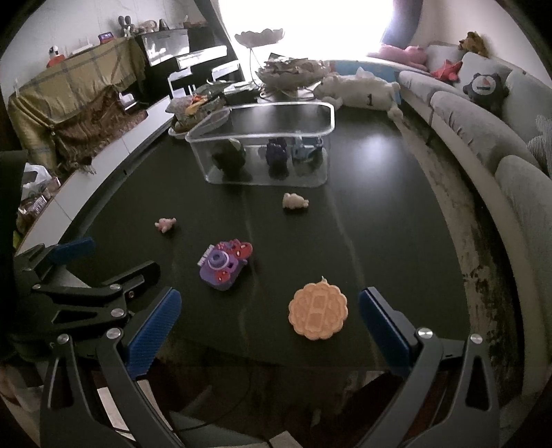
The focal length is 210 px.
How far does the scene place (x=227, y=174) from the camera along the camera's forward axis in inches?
13.70

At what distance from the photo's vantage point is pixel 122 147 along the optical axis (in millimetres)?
1163

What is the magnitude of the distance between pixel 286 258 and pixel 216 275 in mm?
84

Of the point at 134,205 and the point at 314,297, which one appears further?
the point at 134,205

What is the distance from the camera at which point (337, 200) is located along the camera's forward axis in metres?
0.298

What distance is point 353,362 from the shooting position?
15.8cm

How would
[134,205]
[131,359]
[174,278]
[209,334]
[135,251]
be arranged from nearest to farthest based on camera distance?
1. [131,359]
2. [209,334]
3. [174,278]
4. [135,251]
5. [134,205]

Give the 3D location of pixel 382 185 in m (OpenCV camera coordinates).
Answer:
(0.183, -0.063, 0.305)

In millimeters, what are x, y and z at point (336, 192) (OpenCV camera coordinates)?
(100, -48, 308)

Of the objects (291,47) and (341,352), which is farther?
(291,47)

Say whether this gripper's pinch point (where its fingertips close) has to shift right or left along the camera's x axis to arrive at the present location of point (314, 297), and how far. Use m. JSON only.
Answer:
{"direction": "right", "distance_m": 0.042}

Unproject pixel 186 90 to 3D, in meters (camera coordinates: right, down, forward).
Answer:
(-0.937, -1.503, 1.886)

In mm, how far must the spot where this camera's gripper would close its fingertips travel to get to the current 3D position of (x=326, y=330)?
87

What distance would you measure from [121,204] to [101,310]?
40.9cm

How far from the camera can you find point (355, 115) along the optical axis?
0.502 meters

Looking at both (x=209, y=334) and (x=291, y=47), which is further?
(x=291, y=47)

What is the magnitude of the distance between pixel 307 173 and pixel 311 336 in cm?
22.3

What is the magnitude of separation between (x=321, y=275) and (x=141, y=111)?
1.788 metres

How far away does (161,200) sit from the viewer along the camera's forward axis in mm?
367

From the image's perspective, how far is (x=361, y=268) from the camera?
222mm

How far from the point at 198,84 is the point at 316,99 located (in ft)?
6.212

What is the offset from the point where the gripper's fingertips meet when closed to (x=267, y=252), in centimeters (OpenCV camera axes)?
(-0.4, -0.3, 12.9)

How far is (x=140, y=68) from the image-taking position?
1214 mm

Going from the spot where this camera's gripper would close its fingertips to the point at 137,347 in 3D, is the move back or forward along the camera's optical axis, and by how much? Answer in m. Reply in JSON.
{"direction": "back", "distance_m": 0.070}

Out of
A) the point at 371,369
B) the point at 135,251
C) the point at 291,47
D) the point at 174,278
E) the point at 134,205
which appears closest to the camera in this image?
the point at 371,369

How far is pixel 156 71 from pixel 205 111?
152.2 cm

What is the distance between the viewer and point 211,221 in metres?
0.307
